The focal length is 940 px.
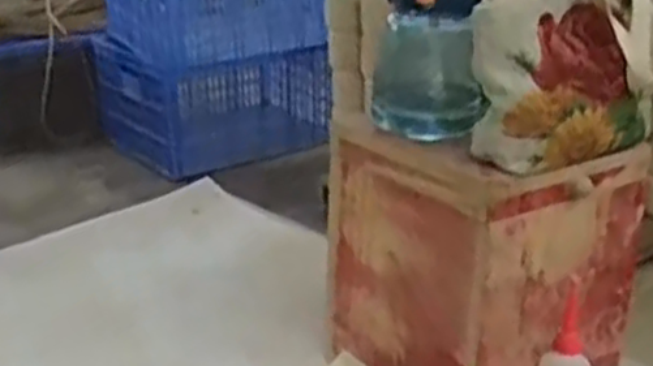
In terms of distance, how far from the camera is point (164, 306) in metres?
1.243

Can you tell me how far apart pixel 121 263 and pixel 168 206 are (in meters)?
0.167

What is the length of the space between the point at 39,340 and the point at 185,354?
8.35 inches

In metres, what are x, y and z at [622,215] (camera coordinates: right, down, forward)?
(0.320, 0.035, 1.007)

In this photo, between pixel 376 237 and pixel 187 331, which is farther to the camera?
pixel 187 331

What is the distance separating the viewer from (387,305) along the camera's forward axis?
3.381 ft

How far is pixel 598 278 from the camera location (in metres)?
0.994

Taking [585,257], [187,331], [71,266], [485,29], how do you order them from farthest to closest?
[71,266] > [187,331] > [585,257] > [485,29]

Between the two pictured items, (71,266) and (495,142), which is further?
(71,266)

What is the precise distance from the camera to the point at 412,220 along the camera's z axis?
0.967 meters

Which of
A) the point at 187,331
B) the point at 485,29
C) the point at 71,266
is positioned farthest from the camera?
the point at 71,266

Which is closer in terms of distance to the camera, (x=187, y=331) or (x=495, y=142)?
(x=495, y=142)

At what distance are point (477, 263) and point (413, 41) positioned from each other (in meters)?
0.251

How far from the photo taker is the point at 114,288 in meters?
1.308

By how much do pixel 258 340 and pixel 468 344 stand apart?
317 millimetres

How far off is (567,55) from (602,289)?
0.275 m

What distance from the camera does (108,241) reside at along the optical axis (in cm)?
143.8

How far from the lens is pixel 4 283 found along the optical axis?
1.343m

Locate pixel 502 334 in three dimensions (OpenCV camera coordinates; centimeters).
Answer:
(17.9, 15.3, 94.9)

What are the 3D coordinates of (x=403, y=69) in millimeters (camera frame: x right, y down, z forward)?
(83, -122, 1009)

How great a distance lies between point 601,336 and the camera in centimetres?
104.1

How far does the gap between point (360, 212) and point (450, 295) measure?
0.488ft

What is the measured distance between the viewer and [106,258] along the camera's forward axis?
137.8 centimetres
